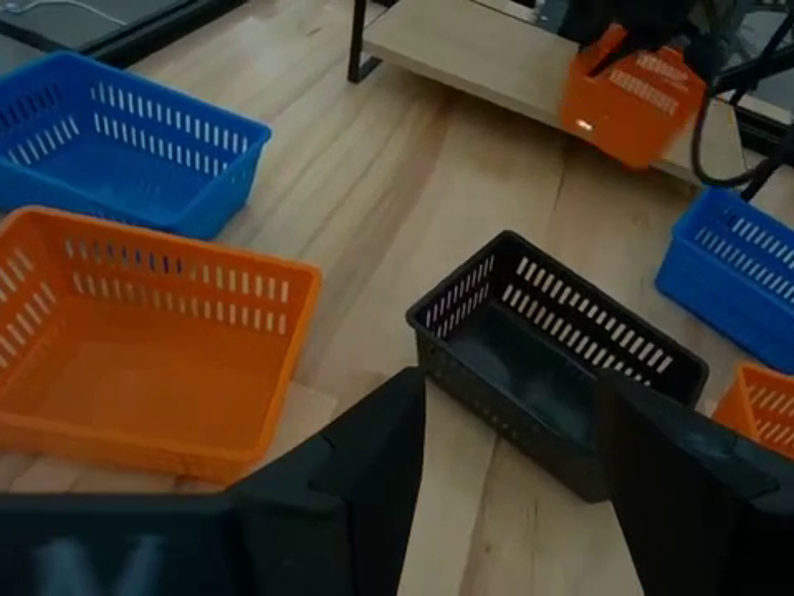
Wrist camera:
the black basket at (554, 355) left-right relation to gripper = right
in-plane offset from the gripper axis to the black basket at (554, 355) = 5.0 cm right, 10.6 cm down
